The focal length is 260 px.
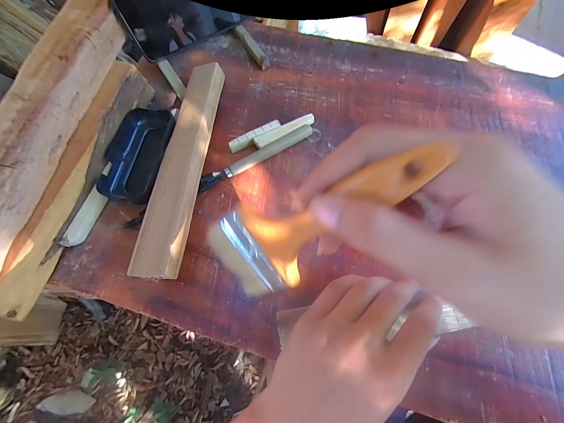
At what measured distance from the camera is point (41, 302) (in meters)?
0.980

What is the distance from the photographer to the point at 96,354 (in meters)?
1.034

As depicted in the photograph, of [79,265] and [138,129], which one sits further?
[138,129]

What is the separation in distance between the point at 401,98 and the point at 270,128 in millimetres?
168

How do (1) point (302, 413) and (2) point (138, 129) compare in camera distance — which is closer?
(1) point (302, 413)

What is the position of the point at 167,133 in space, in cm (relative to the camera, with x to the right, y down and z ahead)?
(-12.5, -8.4, 28.3)

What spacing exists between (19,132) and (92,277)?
0.463ft

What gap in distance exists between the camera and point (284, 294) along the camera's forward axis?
0.245m

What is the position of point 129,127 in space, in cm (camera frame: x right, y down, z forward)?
(-17.4, -9.5, 29.6)

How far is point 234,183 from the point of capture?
0.285 meters

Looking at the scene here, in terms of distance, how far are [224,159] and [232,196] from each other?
0.048m

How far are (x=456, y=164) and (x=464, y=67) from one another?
33.5 centimetres

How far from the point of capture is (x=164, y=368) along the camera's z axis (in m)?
0.998

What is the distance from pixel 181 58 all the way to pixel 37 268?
0.302 m

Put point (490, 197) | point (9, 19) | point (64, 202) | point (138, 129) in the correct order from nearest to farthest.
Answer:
point (490, 197), point (64, 202), point (138, 129), point (9, 19)

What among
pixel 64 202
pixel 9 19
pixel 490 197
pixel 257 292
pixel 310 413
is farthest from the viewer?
pixel 9 19

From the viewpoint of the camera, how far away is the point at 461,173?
101 mm

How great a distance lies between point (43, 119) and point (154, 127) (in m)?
0.098

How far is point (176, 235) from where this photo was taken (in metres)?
0.229

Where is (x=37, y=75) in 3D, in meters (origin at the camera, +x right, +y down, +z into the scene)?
(-0.231, -0.129, 0.246)

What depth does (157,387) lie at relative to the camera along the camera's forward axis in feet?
3.197

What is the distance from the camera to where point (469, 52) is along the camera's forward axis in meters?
1.394

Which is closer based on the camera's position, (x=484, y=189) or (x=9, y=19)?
(x=484, y=189)
